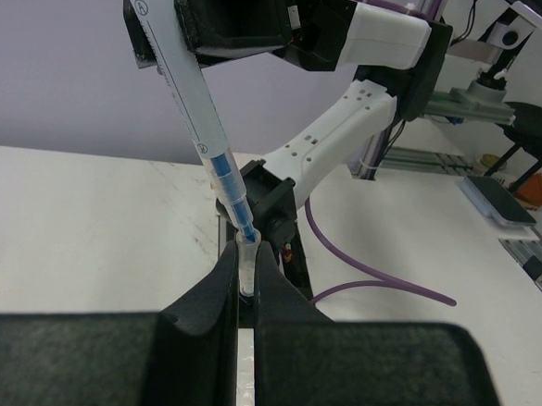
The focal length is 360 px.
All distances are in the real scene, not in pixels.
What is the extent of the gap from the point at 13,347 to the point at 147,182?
1.996 feet

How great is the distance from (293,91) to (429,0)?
250 mm

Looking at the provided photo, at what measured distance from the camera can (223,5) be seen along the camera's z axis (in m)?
0.125

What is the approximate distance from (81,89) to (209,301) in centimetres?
65.2

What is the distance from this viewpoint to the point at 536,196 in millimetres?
2329

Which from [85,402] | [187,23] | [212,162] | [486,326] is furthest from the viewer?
[486,326]

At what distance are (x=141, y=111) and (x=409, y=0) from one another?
0.490 m

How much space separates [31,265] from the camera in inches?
17.11

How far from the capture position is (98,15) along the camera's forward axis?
0.552 metres

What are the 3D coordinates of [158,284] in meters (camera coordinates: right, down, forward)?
(-0.140, 0.102, 0.448)

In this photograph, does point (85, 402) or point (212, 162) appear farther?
point (212, 162)

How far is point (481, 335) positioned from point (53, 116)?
2.510 feet

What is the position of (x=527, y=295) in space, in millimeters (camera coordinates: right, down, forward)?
(399, 144, 558)

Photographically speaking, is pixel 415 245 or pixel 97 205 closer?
pixel 97 205

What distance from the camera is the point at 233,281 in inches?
4.06

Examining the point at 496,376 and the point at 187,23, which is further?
the point at 496,376

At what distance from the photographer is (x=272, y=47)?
150 millimetres

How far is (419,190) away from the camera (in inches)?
29.43

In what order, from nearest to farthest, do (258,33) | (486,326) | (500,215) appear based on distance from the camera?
(258,33)
(486,326)
(500,215)

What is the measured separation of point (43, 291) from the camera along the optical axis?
1.344 feet

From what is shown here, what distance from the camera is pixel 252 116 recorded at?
2.222 ft

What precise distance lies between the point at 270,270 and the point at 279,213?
285mm

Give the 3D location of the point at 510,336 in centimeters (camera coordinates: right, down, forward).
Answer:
(32.7, 18.2, 48.9)
